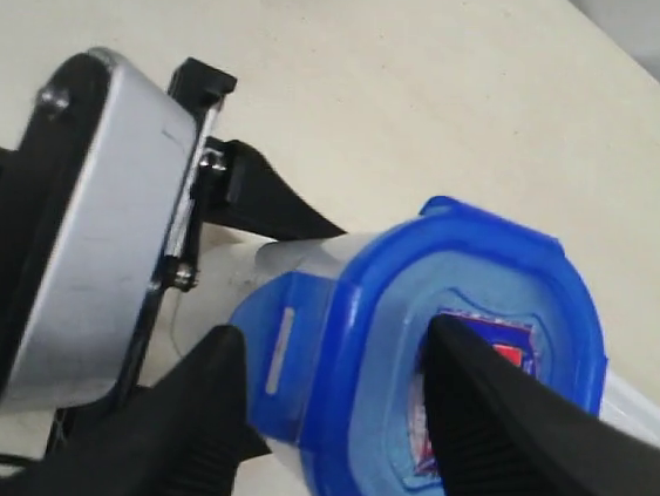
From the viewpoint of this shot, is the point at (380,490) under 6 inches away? yes
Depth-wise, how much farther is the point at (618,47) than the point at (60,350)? 12.3 inches
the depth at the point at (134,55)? 12.4 inches
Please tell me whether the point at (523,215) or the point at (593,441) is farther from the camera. the point at (523,215)
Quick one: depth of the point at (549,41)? 16.1 inches
